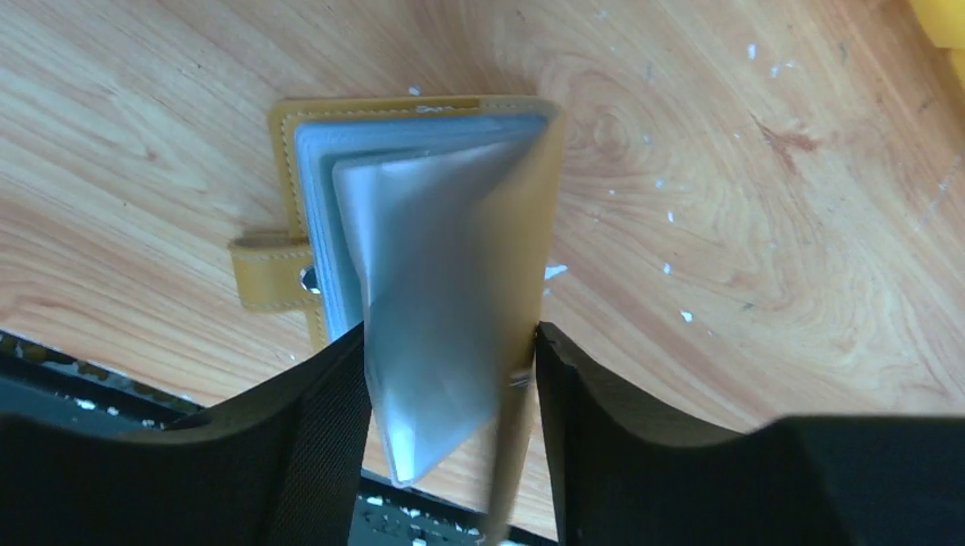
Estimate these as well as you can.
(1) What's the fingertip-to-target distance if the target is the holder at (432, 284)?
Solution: approximately 0.025 meters
